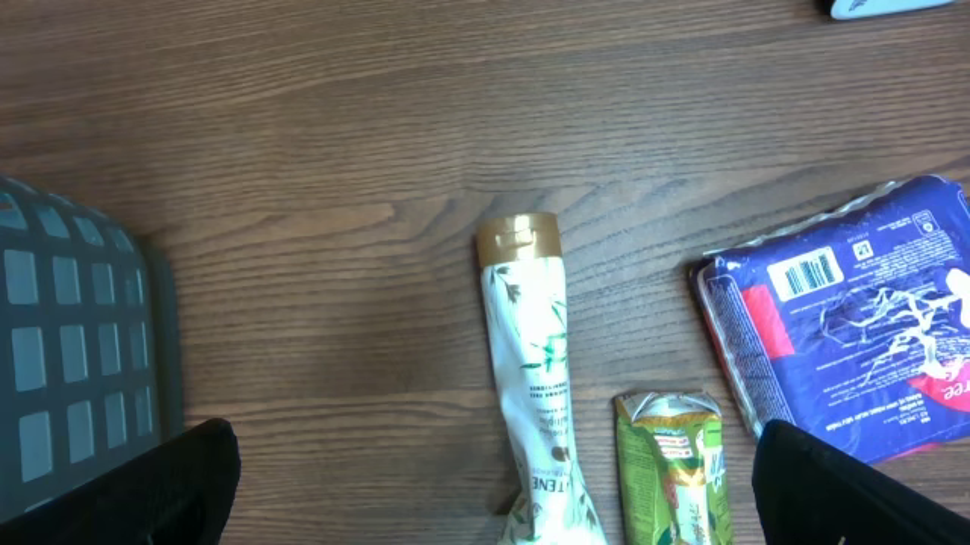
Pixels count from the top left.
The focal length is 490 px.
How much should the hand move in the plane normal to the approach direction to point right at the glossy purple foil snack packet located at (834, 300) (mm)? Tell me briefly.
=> Move 173 mm to the right and 46 mm down.
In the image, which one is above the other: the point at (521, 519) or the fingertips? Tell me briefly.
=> The fingertips appear above the point at (521, 519) in the image.
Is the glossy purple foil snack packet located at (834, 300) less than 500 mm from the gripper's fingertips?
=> yes
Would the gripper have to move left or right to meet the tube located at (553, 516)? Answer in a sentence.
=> From the hand's current position, the tube located at (553, 516) is to the right.
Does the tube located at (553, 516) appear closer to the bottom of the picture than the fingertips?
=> Yes.
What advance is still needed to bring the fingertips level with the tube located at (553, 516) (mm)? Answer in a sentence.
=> The forward offset of the tube located at (553, 516) from the gripper's fingertips along the gripper's pointing direction is 98 mm.
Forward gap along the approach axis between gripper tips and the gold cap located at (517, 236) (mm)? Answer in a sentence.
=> The approach-axis offset between the TCP and the gold cap located at (517, 236) is 179 mm.
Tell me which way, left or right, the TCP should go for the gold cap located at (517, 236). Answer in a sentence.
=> For alignment with the gold cap located at (517, 236), the direction of travel is right.
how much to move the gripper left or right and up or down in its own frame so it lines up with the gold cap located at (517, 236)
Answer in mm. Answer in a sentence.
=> The gripper should go 17 mm to the right and 27 mm down.
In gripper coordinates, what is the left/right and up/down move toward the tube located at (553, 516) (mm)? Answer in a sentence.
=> The gripper should go 35 mm to the right and 147 mm down.
